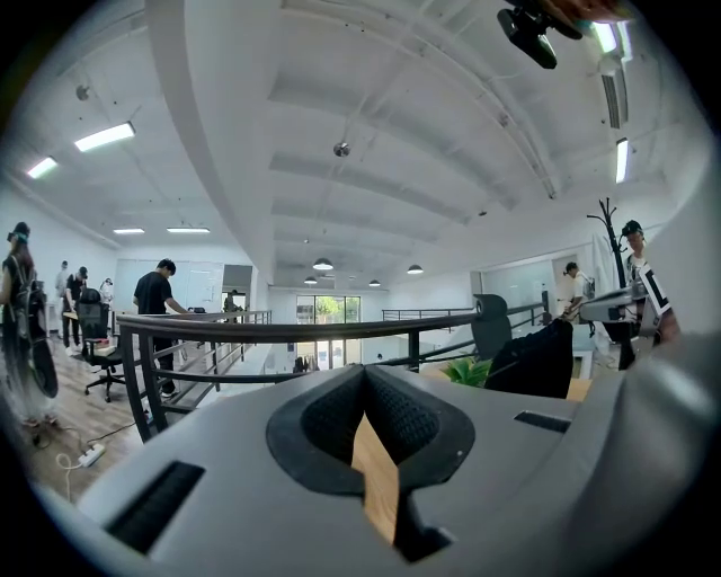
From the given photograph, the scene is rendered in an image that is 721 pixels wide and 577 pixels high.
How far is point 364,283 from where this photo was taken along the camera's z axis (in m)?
7.09

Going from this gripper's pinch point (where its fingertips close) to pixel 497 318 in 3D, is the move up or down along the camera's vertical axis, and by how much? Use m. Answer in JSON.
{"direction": "down", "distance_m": 0.179}

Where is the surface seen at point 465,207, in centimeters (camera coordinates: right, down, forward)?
(282.1, -203.9, 395.0)

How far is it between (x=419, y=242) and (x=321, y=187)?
399.5cm

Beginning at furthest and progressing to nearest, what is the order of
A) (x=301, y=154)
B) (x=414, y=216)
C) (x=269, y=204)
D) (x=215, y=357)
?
(x=414, y=216), (x=269, y=204), (x=301, y=154), (x=215, y=357)

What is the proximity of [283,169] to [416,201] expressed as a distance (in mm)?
3063

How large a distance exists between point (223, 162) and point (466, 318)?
7.851ft

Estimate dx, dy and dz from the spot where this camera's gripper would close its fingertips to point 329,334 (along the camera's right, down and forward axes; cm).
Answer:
(-15.5, 18.2, 64.8)

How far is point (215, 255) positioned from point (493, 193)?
7.22m

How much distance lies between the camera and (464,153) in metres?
2.29

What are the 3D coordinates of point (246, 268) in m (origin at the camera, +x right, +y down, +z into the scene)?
(-3.229, -0.408, 4.234)

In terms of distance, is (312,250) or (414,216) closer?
(414,216)

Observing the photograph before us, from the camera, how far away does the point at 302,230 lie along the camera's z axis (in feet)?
15.85

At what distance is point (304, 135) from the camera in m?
2.12

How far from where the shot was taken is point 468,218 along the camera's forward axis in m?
4.49

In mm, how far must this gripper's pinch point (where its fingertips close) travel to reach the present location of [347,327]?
715

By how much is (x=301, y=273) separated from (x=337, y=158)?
15.157 feet

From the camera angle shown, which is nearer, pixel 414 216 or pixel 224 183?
pixel 224 183

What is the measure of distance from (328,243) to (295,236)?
1109mm

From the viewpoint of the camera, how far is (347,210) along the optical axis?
4170mm

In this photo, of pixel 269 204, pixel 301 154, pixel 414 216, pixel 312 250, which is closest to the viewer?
pixel 301 154

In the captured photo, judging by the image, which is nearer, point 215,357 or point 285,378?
point 285,378

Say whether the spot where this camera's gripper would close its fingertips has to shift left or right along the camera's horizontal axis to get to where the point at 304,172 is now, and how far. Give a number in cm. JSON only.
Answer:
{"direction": "left", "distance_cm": 112.5}

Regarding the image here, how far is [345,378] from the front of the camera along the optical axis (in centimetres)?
9.0

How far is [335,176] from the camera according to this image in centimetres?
309.4

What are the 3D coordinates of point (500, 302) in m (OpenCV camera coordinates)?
(0.950, 0.132, 0.965)

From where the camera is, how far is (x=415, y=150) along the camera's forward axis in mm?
2407
